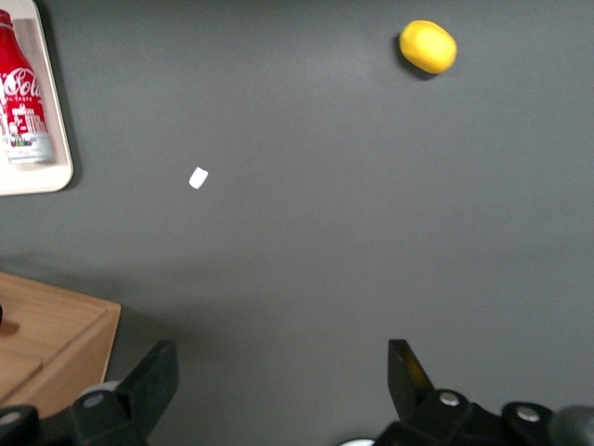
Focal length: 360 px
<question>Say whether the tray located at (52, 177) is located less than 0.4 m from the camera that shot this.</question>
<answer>nope</answer>
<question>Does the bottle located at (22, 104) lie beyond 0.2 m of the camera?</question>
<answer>yep</answer>
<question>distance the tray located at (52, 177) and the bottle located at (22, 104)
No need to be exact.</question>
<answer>0.10 m</answer>
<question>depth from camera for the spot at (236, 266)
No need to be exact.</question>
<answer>0.56 m</answer>
